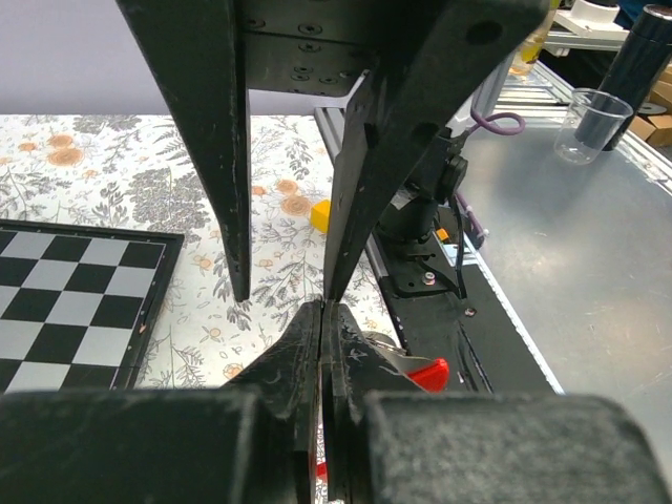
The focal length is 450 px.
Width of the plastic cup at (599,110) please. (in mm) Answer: about 74 millimeters
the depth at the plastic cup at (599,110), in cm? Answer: about 69.1 centimeters
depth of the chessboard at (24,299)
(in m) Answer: about 0.382 meters
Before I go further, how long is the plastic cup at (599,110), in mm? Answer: about 111 millimeters
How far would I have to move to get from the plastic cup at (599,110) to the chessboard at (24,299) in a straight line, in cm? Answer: about 78.7 centimeters
